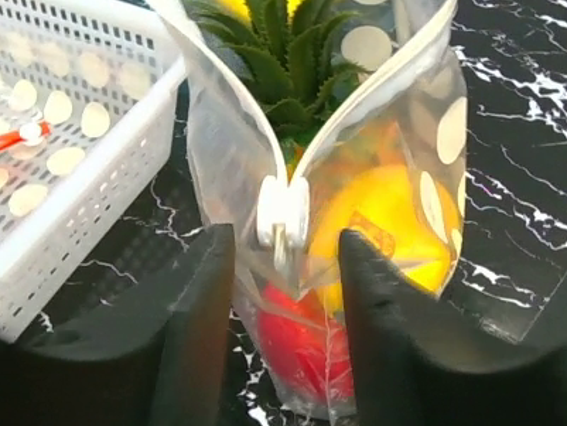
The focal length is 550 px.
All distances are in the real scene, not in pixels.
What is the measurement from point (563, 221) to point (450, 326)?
13.74 inches

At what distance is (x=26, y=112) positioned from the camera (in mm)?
465

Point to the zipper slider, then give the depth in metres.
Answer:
(284, 217), 0.128 metres

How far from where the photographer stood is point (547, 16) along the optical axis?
518 millimetres

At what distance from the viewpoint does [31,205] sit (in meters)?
0.408

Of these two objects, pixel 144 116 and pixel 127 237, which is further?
pixel 127 237

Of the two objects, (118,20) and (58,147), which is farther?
(58,147)

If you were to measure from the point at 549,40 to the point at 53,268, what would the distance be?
0.461 m

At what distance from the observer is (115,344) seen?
7.6 centimetres

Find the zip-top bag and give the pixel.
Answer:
(405,171)

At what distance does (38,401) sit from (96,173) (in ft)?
0.920

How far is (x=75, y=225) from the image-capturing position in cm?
32.8

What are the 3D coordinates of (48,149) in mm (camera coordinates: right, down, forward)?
(-188, -51, 440)

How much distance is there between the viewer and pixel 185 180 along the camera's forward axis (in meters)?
0.424

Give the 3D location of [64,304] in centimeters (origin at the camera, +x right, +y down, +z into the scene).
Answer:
(-14.4, 6.0, 36.9)

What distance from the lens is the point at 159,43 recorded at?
37.6 cm

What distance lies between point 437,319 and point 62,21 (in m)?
0.413

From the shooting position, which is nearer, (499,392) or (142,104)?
(499,392)

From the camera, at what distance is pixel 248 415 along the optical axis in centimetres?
32.1
